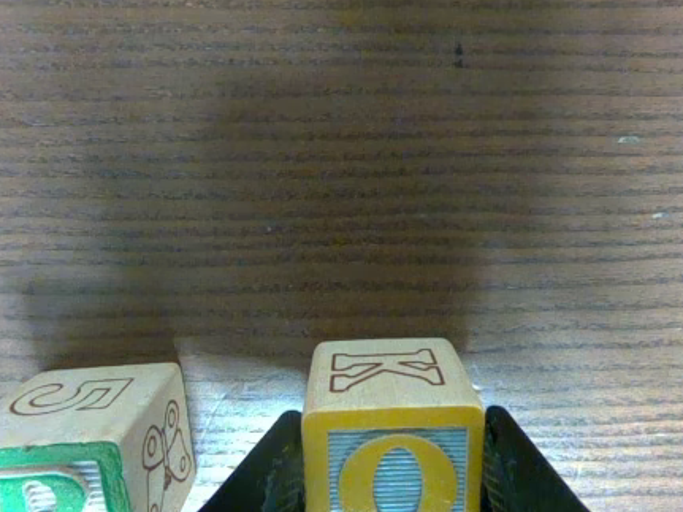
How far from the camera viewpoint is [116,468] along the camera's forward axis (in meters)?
0.08

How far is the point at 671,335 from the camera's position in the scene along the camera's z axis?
10.8cm

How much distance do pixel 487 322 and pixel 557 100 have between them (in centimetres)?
4.7

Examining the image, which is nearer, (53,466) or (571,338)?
(53,466)

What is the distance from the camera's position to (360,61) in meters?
0.10

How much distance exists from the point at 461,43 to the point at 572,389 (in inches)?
3.04

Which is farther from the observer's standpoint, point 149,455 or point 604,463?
point 604,463

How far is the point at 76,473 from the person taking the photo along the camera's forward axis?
8.4 centimetres

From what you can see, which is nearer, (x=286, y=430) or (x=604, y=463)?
(x=286, y=430)

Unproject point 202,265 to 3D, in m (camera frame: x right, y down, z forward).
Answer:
(-0.028, 0.002, 0.107)

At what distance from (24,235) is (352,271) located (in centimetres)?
6.6

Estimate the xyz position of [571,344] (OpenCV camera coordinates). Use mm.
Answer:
(50, 19, 109)

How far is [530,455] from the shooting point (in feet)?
0.23

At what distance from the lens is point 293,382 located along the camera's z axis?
0.11 m

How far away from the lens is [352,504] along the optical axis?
7.9cm

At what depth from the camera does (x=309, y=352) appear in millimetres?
110

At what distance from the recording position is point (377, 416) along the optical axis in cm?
7.7

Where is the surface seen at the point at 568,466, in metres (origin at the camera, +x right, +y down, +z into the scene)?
(0.053, 0.049, 0.115)

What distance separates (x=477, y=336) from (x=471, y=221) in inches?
0.99

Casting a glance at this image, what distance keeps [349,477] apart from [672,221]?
84 mm

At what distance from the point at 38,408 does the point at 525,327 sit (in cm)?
9.5
